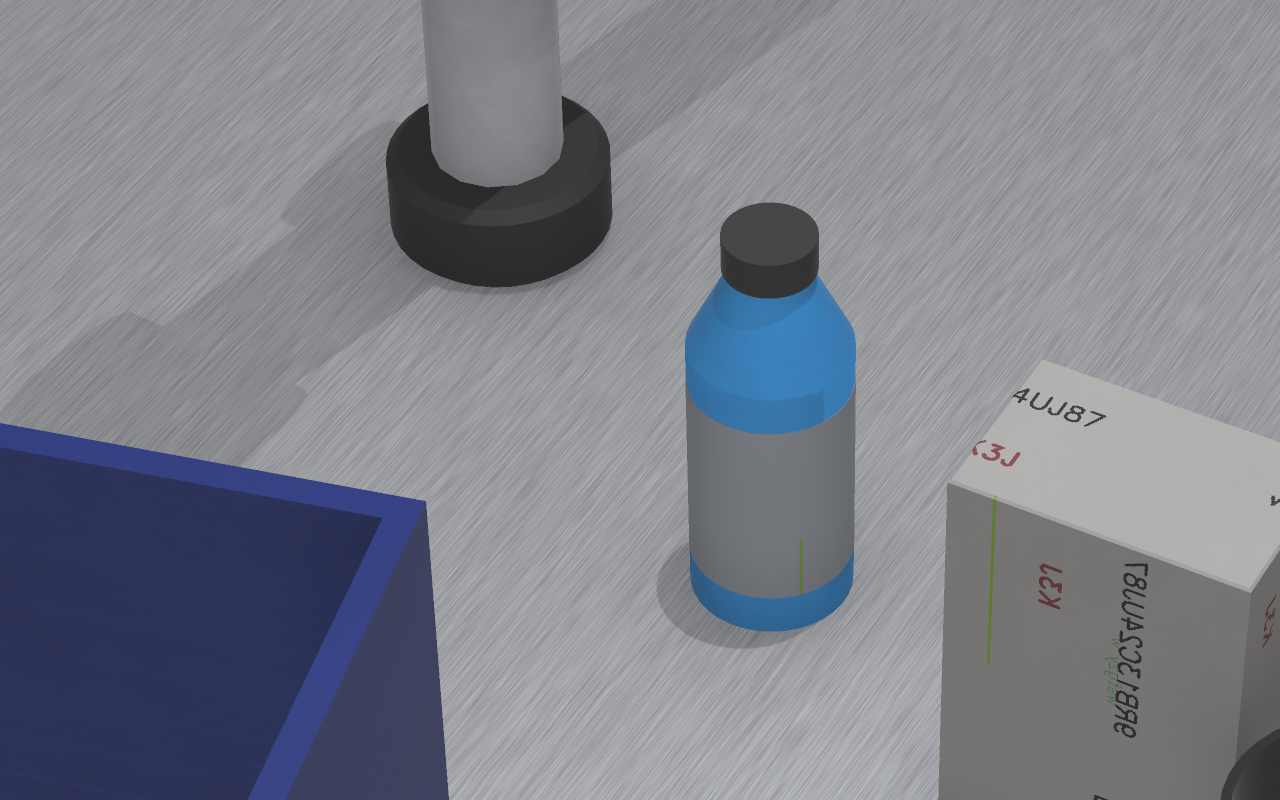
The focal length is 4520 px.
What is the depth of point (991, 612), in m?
1.300
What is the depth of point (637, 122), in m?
1.643
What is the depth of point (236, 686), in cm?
123.0
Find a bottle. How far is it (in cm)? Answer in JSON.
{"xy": [770, 429], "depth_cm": 138.8}
